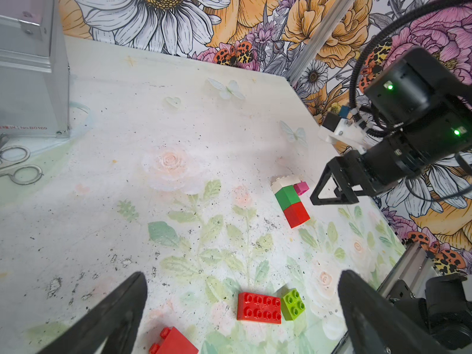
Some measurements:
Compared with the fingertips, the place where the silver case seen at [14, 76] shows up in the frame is higher.
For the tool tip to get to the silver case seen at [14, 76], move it 26 centimeters to the left, 8 centimeters up and 18 centimeters forward.
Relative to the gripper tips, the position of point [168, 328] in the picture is lower.
